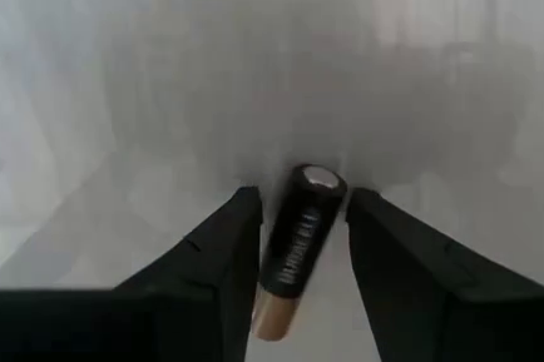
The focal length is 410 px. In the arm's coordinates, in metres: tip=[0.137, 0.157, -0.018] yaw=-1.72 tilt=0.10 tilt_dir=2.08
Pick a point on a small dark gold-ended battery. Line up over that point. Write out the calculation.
Small dark gold-ended battery: at (295, 246)
Where the gripper would land: (309, 205)
Error right in the picture ~ -0.003 m
Error up in the picture ~ 0.000 m
Picture right, in the arm's axes = (cos(yaw), sin(yaw)) = (cos(-1.72), sin(-1.72)) = (-0.149, -0.989)
Picture up, in the arm's axes = (-sin(yaw), cos(yaw)) = (0.989, -0.149)
Move = error right * picture right + error up * picture up = -0.003 * (-0.149, -0.989) + 0.000 * (0.989, -0.149) = (0.000, 0.003) m
Target = tip + move = (0.137, 0.157) + (0.000, 0.003) = (0.137, 0.160) m
Distance to move = sqrt(0.000**2 + 0.003**2) = 0.003 m
Lined up to begin with (within 0.02 m)? 0.003 < 0.02, so yes
